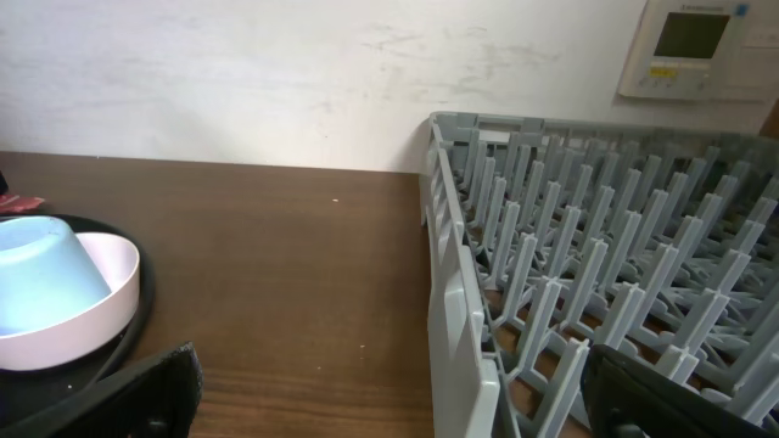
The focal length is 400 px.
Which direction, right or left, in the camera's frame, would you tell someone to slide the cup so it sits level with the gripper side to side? right
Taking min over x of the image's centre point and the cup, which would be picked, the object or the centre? the object
